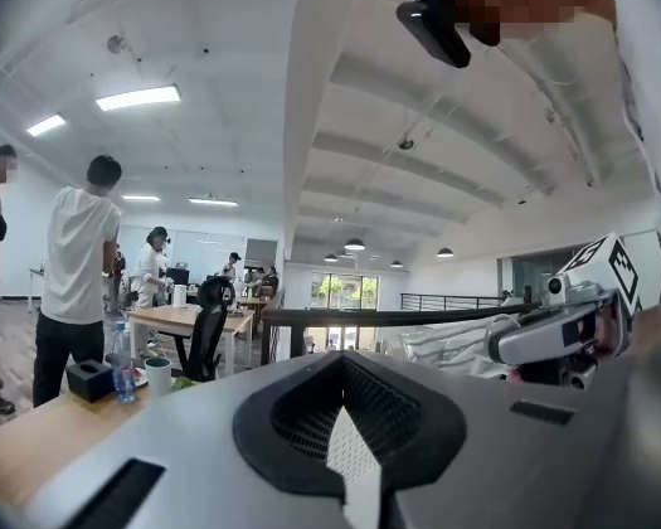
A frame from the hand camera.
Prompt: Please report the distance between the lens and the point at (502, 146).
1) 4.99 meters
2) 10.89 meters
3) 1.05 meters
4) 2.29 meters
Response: 4)

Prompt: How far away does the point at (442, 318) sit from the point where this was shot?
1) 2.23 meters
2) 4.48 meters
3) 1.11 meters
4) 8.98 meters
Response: 3)

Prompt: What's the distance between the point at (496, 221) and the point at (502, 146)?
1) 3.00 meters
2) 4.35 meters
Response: 1)

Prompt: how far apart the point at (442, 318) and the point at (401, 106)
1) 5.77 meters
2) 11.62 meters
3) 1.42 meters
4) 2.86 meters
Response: 4)

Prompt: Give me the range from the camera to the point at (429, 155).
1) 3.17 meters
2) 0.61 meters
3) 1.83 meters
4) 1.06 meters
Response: 1)

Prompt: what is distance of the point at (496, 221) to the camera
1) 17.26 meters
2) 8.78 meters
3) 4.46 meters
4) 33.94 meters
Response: 3)

